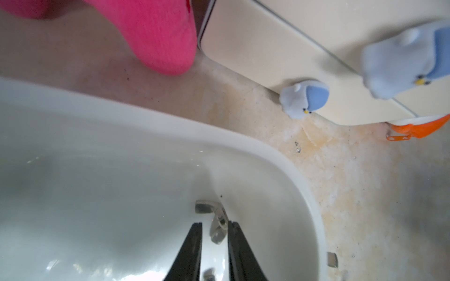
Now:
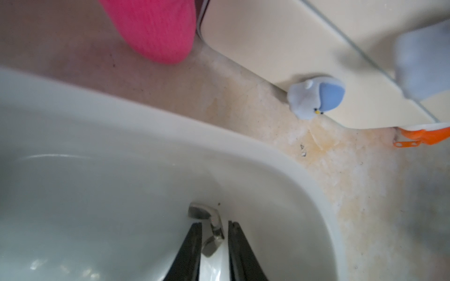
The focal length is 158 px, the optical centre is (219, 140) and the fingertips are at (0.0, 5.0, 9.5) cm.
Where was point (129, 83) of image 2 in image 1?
[141, 92]
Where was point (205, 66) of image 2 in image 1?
[206, 75]
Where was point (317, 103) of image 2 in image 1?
[305, 104]
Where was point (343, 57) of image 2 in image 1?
[324, 64]
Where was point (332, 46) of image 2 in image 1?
[313, 55]
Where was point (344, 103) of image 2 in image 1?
[329, 103]
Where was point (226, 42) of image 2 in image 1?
[224, 52]
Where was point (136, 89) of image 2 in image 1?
[147, 98]
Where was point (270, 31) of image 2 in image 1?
[260, 44]
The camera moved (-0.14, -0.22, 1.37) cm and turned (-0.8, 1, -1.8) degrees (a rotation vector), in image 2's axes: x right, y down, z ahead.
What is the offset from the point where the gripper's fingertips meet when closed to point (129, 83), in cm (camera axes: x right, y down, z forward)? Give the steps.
In image 1: (141, 92)
Lens distortion: small
With the camera's turn undone = (141, 92) rotated by (0.8, -1, 1.8) degrees = (139, 87)
Disparity in x = 139 − 129 = 10 px
Pixels from centre = 139 − 219 = -80 px
Depth = (focal length × move right − pixels from centre × move ahead) / disparity = (158 × (-0.14) − (-80) × 1.37) / 10 = (-22.12 − (-109.6)) / 10 = 87.48 / 10 = 8.7 cm
Right of the camera ≈ -4.9 cm
Down from the camera ≈ -3.0 cm
Offset = (right, down, depth) − fingertips = (-4.9, -3.0, 8.7) − (0.0, 5.0, 9.5) = (-4.9, -8.0, -0.8) cm
Would the fingertips close on that exact spot? no
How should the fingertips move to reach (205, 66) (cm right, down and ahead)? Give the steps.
In image 1: (206, 75)
Lens distortion: small
With the camera's turn undone = (206, 75) rotated by (0.8, -1, 1.8) degrees = (205, 72)
Disparity in y = 72 − 66 = 6 px, too small to triangulate
Estimated depth ≈ 10.8 cm
Right of the camera ≈ -0.9 cm
Down from the camera ≈ -4.8 cm
Offset = (right, down, depth) − fingertips = (-0.9, -4.8, 10.8) − (0.0, 5.0, 9.5) = (-0.9, -9.8, 1.3) cm
Would the fingertips close on that exact spot? no
